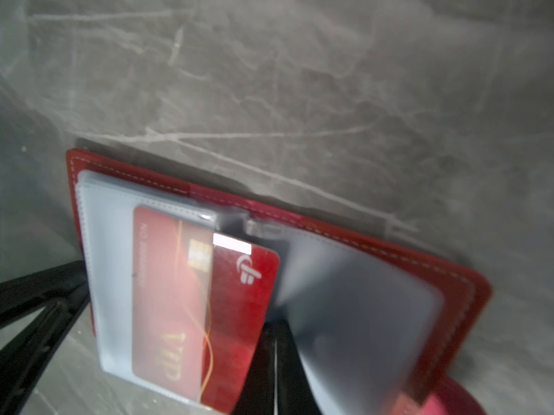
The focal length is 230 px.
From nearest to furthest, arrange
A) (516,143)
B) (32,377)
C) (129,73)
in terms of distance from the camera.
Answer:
(516,143) → (129,73) → (32,377)

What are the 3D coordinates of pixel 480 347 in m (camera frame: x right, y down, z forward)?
(0.068, 0.044, 0.080)

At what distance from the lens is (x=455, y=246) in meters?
0.07

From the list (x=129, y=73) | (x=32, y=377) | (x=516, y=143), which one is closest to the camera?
(x=516, y=143)

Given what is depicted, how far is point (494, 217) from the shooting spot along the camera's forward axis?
0.216 feet

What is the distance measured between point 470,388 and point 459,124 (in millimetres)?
87

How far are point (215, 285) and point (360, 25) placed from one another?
8.9cm

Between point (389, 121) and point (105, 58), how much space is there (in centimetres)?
9.8

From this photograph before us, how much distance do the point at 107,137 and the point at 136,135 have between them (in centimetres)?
1.5

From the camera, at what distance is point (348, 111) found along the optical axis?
0.218ft

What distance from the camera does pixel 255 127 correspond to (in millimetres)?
75

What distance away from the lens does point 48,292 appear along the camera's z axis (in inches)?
3.96

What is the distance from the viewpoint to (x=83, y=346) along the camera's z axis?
0.15 m

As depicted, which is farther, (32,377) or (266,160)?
(32,377)

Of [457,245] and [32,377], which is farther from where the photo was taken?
[32,377]

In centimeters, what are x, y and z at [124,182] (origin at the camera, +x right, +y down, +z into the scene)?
(-6.0, -0.9, 9.0)

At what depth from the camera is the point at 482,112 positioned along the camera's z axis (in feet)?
0.19

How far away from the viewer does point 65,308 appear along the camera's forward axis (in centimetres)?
10.9

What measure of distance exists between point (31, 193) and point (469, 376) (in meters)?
0.20

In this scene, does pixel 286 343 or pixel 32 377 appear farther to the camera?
pixel 32 377

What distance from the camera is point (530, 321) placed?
0.239ft

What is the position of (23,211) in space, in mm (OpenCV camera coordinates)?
(-135, 2, 122)

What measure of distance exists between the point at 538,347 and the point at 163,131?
14.1 cm
